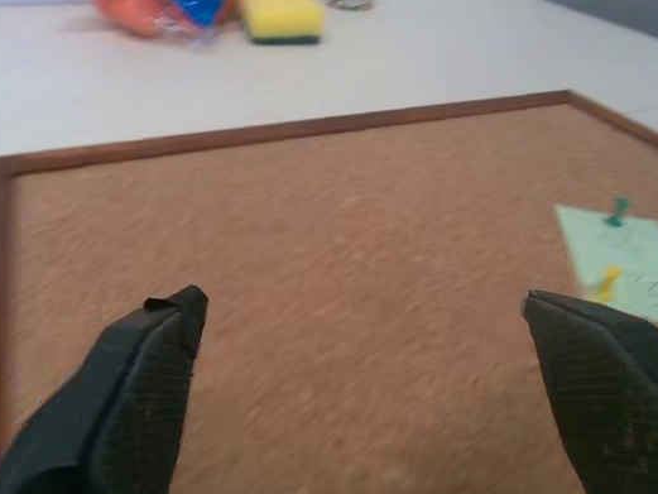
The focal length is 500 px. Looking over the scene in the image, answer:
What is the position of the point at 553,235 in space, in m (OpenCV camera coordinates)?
(0.104, -0.005, 0.229)

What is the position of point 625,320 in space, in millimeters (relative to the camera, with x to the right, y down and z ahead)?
(46, 12, 77)

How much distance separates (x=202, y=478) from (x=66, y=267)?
0.104 meters

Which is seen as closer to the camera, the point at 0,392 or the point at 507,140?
the point at 0,392

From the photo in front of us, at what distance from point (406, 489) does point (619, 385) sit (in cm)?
7.5

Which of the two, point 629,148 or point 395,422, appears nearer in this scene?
point 395,422

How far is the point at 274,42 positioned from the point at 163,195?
0.277m

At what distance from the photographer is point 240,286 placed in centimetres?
18.5

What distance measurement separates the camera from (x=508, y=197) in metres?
0.253

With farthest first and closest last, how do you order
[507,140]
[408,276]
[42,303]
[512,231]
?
[507,140] > [512,231] > [408,276] > [42,303]

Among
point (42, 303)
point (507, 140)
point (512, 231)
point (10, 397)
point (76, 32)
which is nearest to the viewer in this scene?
point (10, 397)

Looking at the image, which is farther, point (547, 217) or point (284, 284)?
point (547, 217)

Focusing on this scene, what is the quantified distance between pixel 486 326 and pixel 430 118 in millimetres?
182

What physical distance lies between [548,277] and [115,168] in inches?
8.16

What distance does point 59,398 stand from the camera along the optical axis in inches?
2.51

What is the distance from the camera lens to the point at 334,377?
0.155m

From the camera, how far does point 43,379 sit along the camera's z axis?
0.146 m

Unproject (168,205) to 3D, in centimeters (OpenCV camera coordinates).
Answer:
(-7.2, -1.9, 22.4)

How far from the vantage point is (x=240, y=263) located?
196 millimetres

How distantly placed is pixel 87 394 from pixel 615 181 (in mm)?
293

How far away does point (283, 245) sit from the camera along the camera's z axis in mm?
207

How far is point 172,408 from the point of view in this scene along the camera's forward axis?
85 mm

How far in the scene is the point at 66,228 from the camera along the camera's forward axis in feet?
0.672
